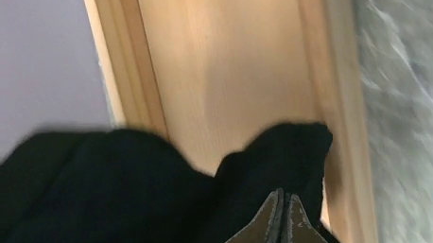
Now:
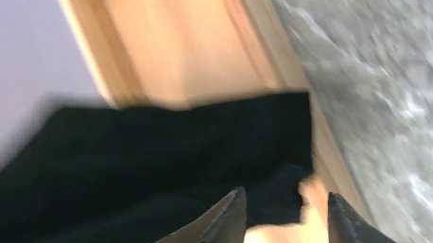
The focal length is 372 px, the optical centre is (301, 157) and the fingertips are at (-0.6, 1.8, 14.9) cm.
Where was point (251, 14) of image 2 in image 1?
[326, 6]
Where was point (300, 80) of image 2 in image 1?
[356, 100]
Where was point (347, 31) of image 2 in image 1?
out of view
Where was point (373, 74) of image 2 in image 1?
out of view
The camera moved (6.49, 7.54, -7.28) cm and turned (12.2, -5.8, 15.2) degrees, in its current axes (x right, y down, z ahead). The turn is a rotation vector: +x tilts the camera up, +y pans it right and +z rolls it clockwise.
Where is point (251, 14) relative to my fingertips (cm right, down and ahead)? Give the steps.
Same point in image 1: (326, 6)
Lens distortion: small
Corrected for the turn = (326, 6) rotated by (-12.2, 5.8, -15.2) degrees = (333, 85)
Disparity in x = 333 - 251 = 82 px
Pixels from centre = 333 - 301 = 32 px
Depth = (focal length · move right - pixels from centre · move ahead) / disparity = (372 · 6.49 - 32 · (-7.28)) / 82 = (2414.28 - (-232.96)) / 82 = 2647.24 / 82 = 32.3 cm
Right of the camera = (x - centre x) · depth / focal length = (251 - 301) · 32.3 / 372 = -4.3 cm
Down from the camera = (y - centre y) · depth / focal length = (14 - 157) · 32.3 / 372 = -12.4 cm
Offset = (right, down, depth) - fingertips = (-4.3, -12.4, 32.3) - (-0.6, 1.8, 14.9) = (-3.7, -14.2, 17.4) cm
Between the fingers? no
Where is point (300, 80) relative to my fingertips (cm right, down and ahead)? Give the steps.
Same point in image 1: (356, 100)
Lens distortion: small
Corrected for the turn = (356, 100) rotated by (-12.2, 5.8, -15.2) degrees = (387, 161)
Disparity in x = 387 - 300 = 87 px
Pixels from centre = 387 - 301 = 86 px
Depth = (focal length · move right - pixels from centre · move ahead) / disparity = (372 · 6.49 - 86 · (-7.28)) / 87 = (2414.28 - (-626.08)) / 87 = 3040.36 / 87 = 34.9 cm
Right of the camera = (x - centre x) · depth / focal length = (300 - 301) · 34.9 / 372 = -0.1 cm
Down from the camera = (y - centre y) · depth / focal length = (80 - 157) · 34.9 / 372 = -7.2 cm
Offset = (right, down, depth) - fingertips = (-0.1, -7.2, 34.9) - (-0.6, 1.8, 14.9) = (0.5, -9.0, 20.0) cm
Between the fingers? no
